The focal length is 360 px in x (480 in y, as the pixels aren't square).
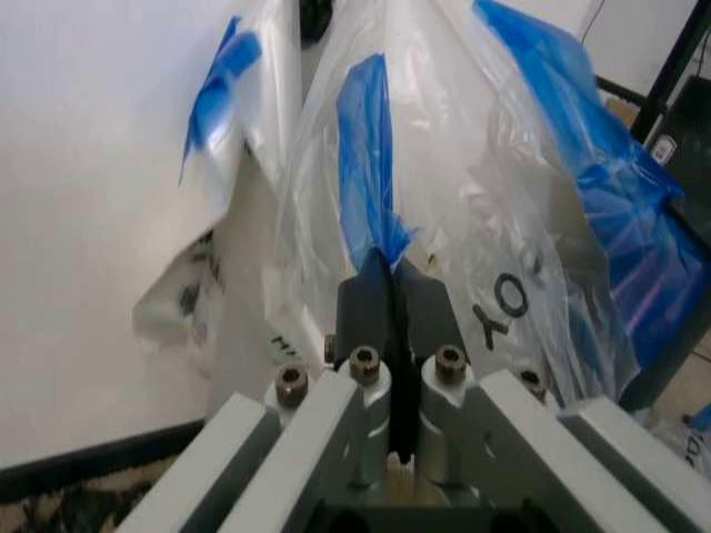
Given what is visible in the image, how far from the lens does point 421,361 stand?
0.090m

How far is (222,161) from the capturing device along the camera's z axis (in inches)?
12.75

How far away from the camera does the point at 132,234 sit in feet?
1.361

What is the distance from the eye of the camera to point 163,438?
1.865 feet

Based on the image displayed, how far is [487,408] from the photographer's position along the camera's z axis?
72 millimetres

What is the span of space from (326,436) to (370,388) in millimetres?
20

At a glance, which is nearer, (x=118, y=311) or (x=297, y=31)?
(x=297, y=31)

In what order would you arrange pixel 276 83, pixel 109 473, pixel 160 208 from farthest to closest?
pixel 109 473, pixel 160 208, pixel 276 83

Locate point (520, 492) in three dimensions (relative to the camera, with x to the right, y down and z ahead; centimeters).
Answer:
(3.1, 3.1, 6.7)

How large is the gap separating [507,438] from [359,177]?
9.4cm

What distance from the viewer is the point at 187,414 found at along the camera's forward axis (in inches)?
22.51

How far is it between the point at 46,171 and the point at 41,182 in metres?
0.011

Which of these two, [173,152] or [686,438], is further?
[686,438]

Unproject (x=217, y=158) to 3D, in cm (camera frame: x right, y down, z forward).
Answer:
(-12.2, -7.3, 32.2)

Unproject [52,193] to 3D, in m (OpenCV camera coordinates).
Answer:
(-0.304, -0.056, 0.360)

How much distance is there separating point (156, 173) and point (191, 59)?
10.3 centimetres

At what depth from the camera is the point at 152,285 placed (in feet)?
1.447

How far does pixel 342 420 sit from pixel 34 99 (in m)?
0.406

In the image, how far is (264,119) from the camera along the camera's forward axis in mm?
328

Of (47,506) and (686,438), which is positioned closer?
(47,506)

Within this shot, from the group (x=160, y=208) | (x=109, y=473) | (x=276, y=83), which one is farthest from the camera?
(x=109, y=473)

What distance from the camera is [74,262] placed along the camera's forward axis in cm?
39.9

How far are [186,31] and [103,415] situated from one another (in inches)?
16.09
